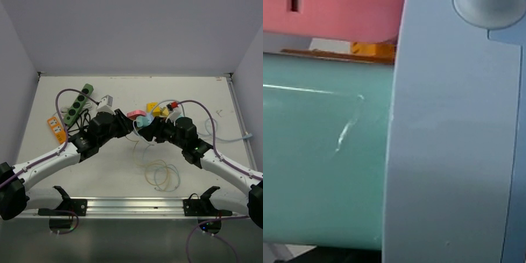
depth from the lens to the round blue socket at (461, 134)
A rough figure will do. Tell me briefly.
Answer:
Approximately 8 centimetres.
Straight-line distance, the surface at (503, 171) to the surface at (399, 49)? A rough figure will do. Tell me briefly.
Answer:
About 3 centimetres, straight-line.
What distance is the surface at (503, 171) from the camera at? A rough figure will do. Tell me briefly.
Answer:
Its depth is about 8 centimetres.
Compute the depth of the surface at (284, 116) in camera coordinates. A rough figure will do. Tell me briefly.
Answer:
10 centimetres from the camera.
